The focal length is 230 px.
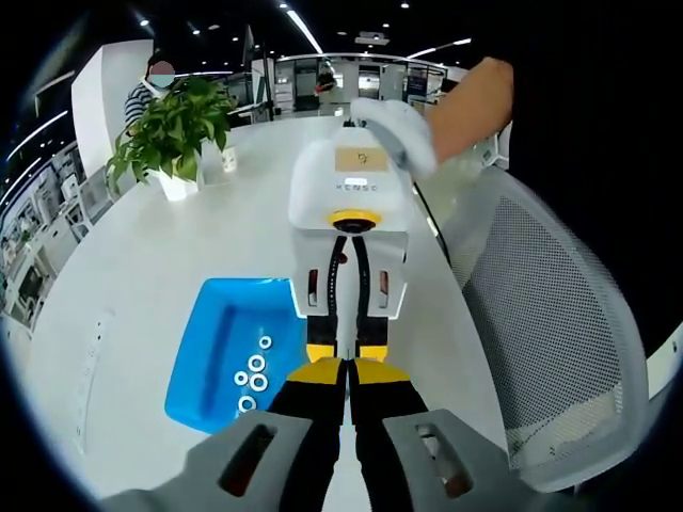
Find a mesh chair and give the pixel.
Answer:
(555, 341)

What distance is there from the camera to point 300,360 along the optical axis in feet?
0.71

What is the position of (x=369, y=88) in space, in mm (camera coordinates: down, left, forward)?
(-4294, -603, 4535)

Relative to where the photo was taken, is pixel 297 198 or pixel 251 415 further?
pixel 297 198

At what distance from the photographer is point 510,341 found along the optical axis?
0.21m

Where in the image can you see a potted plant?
[170, 127]

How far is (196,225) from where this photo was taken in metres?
0.41

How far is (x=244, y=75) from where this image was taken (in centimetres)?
381.5

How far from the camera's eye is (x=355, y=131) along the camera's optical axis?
0.349 ft

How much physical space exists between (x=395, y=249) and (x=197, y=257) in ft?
1.12

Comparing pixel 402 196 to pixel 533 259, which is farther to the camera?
pixel 533 259

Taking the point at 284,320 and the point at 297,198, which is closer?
the point at 297,198

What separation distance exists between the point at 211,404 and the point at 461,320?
1.011 feet

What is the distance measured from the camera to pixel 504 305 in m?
0.24

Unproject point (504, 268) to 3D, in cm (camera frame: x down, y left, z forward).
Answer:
(1.5, -21.4, 25.1)

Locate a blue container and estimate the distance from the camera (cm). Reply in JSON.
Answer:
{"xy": [212, 341], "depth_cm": 21.6}

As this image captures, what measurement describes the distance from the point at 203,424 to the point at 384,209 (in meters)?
0.25

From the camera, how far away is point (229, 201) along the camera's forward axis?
1.556 ft

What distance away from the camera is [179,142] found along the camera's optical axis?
1.228 ft

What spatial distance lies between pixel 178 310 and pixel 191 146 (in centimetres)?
39.7
